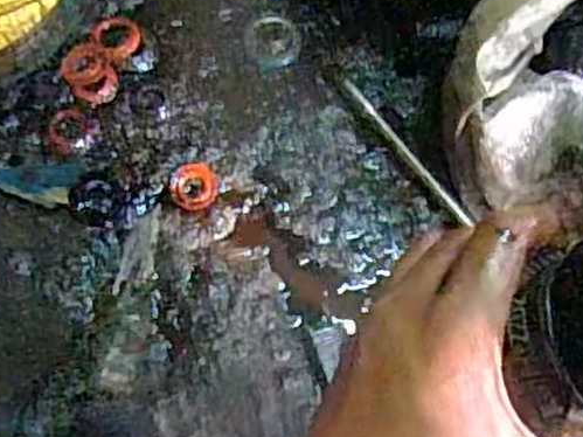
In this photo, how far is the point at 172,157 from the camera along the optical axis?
839 mm

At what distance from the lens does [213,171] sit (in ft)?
2.745

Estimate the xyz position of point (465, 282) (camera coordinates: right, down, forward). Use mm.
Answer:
(62, 22, 294)

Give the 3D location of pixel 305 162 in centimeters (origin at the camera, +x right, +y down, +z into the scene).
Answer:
(1.4, -5.9, 84.8)

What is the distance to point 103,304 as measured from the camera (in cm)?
77.9

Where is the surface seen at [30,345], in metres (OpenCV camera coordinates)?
(-0.241, 0.116, 0.757)

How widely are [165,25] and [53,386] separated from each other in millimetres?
394

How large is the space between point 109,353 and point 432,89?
1.399ft

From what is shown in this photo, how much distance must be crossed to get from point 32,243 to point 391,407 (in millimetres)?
586

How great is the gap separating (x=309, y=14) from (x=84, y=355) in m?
0.427

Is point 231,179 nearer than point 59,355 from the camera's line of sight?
No

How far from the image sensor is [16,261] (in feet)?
2.582

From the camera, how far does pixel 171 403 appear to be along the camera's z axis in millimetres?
769

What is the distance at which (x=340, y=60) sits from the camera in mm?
879

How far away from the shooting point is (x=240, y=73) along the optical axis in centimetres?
86.9

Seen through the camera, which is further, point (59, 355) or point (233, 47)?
point (233, 47)

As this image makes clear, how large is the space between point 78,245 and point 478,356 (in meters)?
0.589

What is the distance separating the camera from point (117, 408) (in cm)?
75.6

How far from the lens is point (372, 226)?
2.732ft

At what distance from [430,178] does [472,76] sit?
0.144 metres

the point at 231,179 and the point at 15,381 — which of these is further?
the point at 231,179
